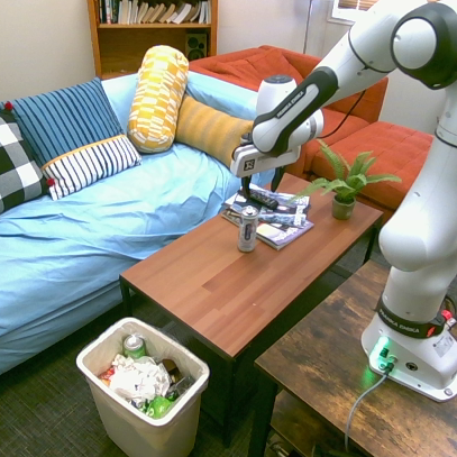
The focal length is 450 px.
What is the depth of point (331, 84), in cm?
82.0
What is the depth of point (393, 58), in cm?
75.8
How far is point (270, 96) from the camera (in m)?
1.02
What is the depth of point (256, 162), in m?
1.15
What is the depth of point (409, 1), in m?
0.70
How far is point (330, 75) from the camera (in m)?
0.82
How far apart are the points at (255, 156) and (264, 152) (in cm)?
15.5
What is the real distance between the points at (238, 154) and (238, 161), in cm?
1.7
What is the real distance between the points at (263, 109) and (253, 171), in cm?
17.5
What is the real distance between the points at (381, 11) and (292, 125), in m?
0.26
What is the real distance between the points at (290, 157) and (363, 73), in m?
0.41
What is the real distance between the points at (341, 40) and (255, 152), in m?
0.37
